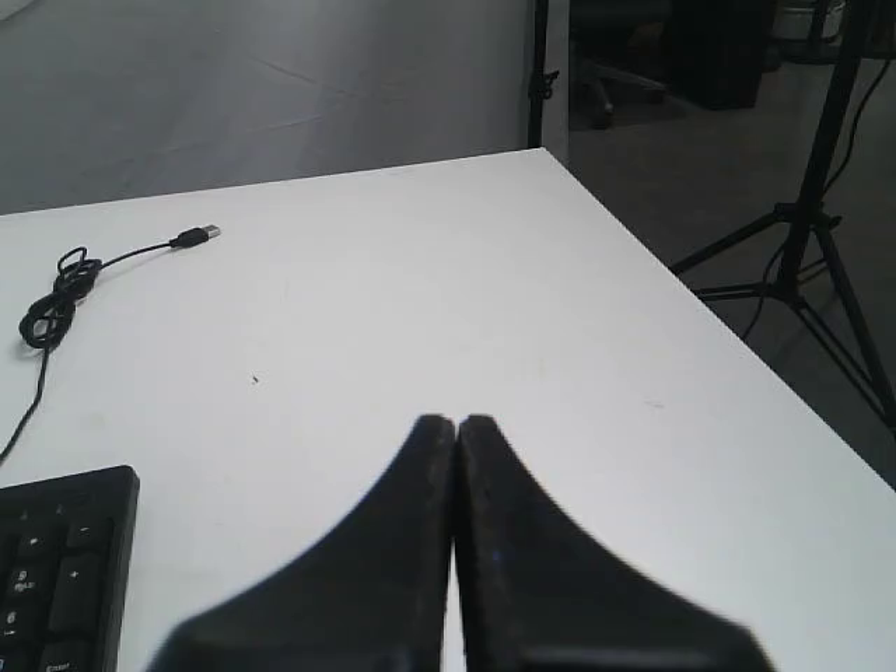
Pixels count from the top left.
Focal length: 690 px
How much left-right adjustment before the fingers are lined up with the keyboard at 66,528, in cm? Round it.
left: 16 cm
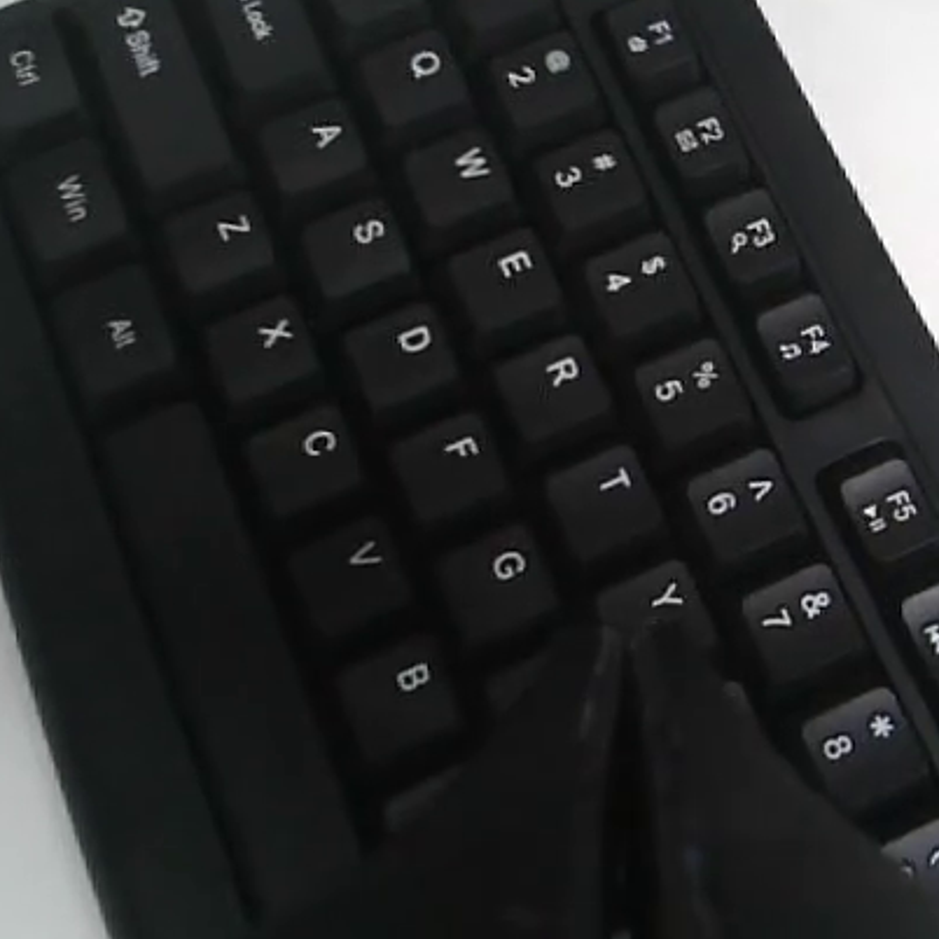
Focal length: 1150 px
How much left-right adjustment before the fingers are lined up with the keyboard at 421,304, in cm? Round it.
left: 3 cm
